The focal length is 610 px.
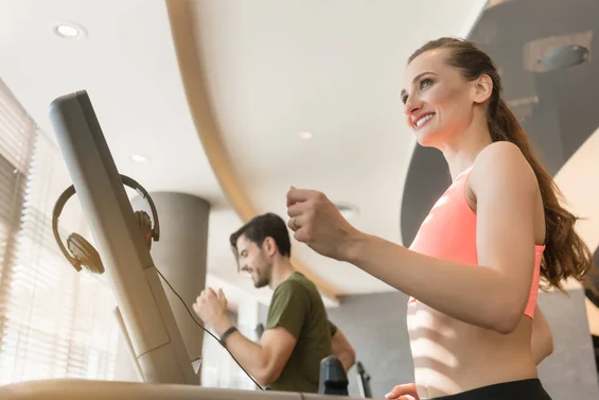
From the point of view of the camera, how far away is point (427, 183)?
408cm

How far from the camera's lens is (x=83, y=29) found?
100 inches

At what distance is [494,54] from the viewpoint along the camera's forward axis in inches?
103

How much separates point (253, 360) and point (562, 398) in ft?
10.7

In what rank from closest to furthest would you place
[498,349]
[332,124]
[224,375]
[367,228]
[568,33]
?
[498,349], [568,33], [332,124], [367,228], [224,375]

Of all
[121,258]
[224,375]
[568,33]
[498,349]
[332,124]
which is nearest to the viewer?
[121,258]

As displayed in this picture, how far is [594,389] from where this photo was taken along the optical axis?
3.99m

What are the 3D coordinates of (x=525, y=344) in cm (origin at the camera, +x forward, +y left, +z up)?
(74, -27, -18)

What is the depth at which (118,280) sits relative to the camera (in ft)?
1.90

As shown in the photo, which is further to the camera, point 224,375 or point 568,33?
point 224,375

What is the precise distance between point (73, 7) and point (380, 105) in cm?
166

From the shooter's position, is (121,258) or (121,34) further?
(121,34)

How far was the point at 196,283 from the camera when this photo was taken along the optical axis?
4.24m

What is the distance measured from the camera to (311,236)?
23.3 inches

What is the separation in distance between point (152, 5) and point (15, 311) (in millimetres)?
1675

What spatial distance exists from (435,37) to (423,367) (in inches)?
90.1

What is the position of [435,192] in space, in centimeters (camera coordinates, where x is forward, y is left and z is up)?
(420, -94, 5)

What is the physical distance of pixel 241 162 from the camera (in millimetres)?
4146

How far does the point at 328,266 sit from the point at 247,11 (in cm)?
416

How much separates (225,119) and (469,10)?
153 cm

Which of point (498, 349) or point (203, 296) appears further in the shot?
point (203, 296)

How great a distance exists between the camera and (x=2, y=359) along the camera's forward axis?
2.88 meters

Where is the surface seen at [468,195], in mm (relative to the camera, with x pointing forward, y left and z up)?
(779, -216, 5)
